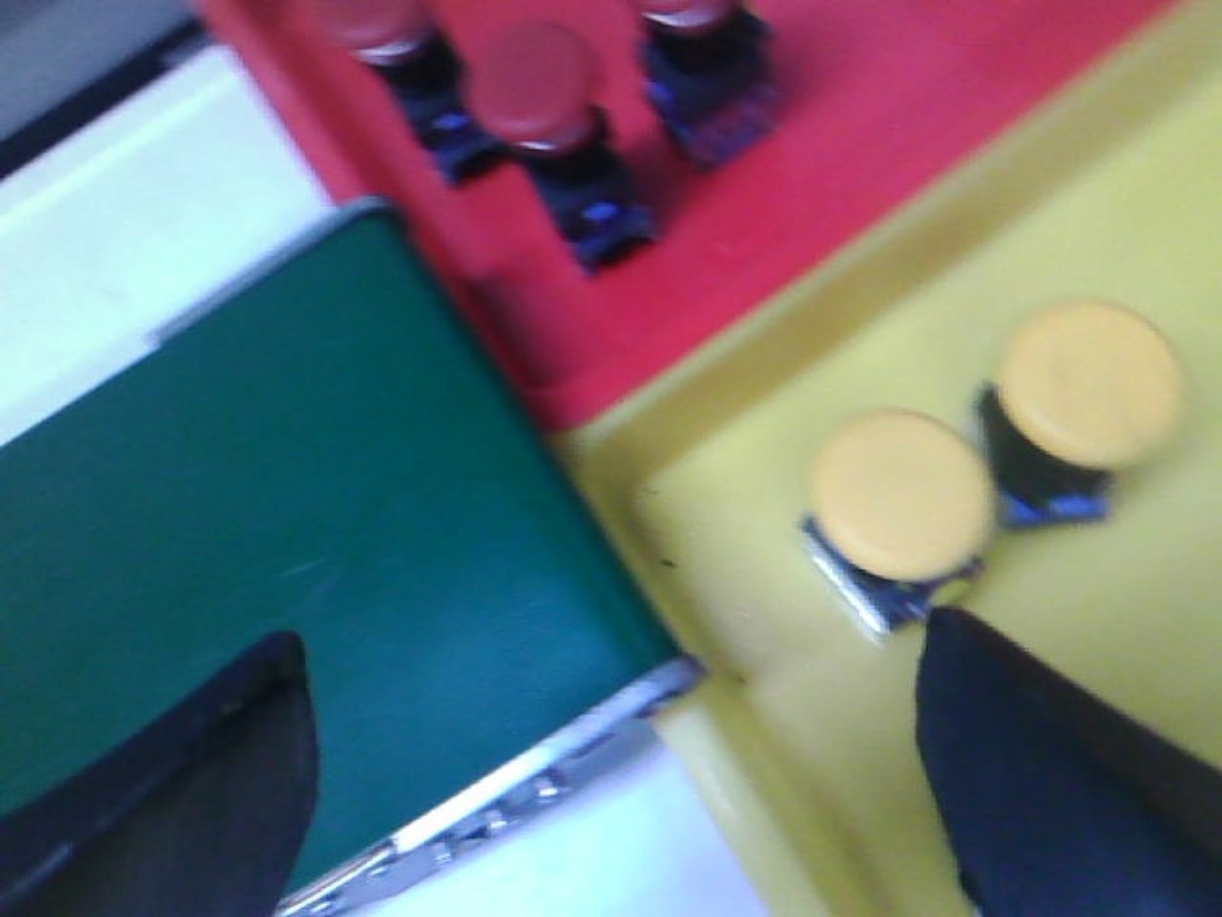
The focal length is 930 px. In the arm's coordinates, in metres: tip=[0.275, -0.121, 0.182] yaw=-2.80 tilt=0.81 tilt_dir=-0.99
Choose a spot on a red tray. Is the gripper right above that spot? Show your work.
Red tray: at (898, 86)
Going straight down, the gripper lands at: (756, 773)
Offset right in the image ~ 0.067 m
Offset up in the image ~ 0.222 m
Image right, in the arm's axes = (cos(yaw), sin(yaw)) = (cos(-2.80), sin(-2.80)) = (-0.942, -0.335)
Image up, in the arm's axes = (-sin(yaw), cos(yaw)) = (0.335, -0.942)
Move = offset right * image right + offset up * image up = 0.067 * (-0.942, -0.335) + 0.222 * (0.335, -0.942) = (0.011, -0.232) m
Goal = tip + move = (0.275, -0.121) + (0.011, -0.232) = (0.286, -0.353) m
Distance to move = sqrt(0.011**2 + (-0.232)**2) = 0.232 m
Lined up (within 0.02 m)? 0.232 >= 0.02, so no
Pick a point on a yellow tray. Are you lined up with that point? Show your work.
Yellow tray: at (1096, 201)
Going straight down, the gripper lands at: (756, 773)
Offset right in the image ~ 0.121 m
Offset up in the image ~ 0.169 m
Image right, in the arm's axes = (cos(yaw), sin(yaw)) = (cos(-2.80), sin(-2.80)) = (-0.942, -0.335)
Image up, in the arm's axes = (-sin(yaw), cos(yaw)) = (0.335, -0.942)
Move = offset right * image right + offset up * image up = 0.121 * (-0.942, -0.335) + 0.169 * (0.335, -0.942) = (-0.057, -0.200) m
Goal = tip + move = (0.275, -0.121) + (-0.057, -0.200) = (0.218, -0.321) m
Distance to move = sqrt((-0.057)**2 + (-0.200)**2) = 0.208 m
Lined up (within 0.02 m)? 0.208 >= 0.02, so no
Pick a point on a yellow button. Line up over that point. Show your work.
Yellow button: at (902, 491)
Going straight down, the gripper lands at: (756, 773)
Offset right in the image ~ 0.044 m
Offset up in the image ~ 0.055 m
Image right, in the arm's axes = (cos(yaw), sin(yaw)) = (cos(-2.80), sin(-2.80)) = (-0.942, -0.335)
Image up, in the arm's axes = (-sin(yaw), cos(yaw)) = (0.335, -0.942)
Move = offset right * image right + offset up * image up = 0.044 * (-0.942, -0.335) + 0.055 * (0.335, -0.942) = (-0.023, -0.067) m
Goal = tip + move = (0.275, -0.121) + (-0.023, -0.067) = (0.252, -0.188) m
Distance to move = sqrt((-0.023)**2 + (-0.067)**2) = 0.071 m
Already lined up (within 0.02 m)? 0.071 >= 0.02, so no
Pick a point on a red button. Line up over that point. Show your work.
Red button: at (531, 77)
Going straight down, the gripper lands at: (756, 773)
Offset right in the image ~ -0.037 m
Offset up in the image ~ 0.179 m
Image right, in the arm's axes = (cos(yaw), sin(yaw)) = (cos(-2.80), sin(-2.80)) = (-0.942, -0.335)
Image up, in the arm's axes = (-sin(yaw), cos(yaw)) = (0.335, -0.942)
Move = offset right * image right + offset up * image up = -0.037 * (-0.942, -0.335) + 0.179 * (0.335, -0.942) = (0.095, -0.156) m
Goal = tip + move = (0.275, -0.121) + (0.095, -0.156) = (0.370, -0.277) m
Distance to move = sqrt(0.095**2 + (-0.156)**2) = 0.183 m
Already lined up (within 0.02 m)? 0.183 >= 0.02, so no
